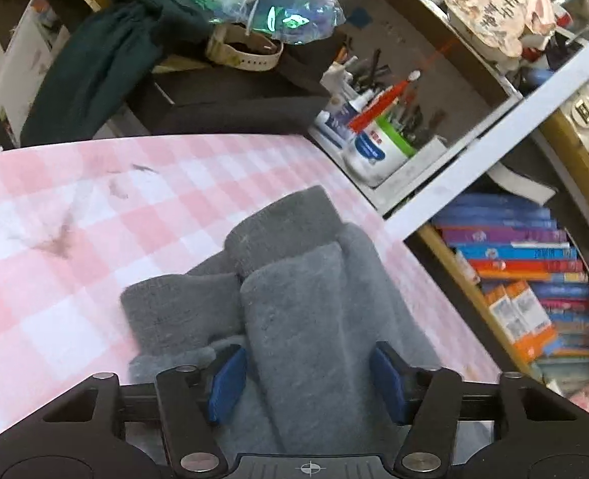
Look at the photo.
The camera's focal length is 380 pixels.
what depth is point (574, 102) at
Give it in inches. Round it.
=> around 17in
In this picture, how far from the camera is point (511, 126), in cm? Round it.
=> around 47cm
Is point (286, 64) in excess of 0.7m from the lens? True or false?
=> false
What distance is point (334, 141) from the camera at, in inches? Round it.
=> around 24in
